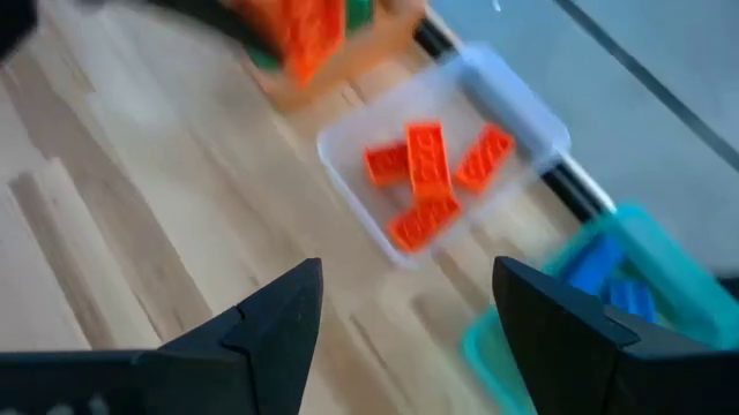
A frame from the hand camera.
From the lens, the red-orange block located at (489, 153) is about 14 inches away.
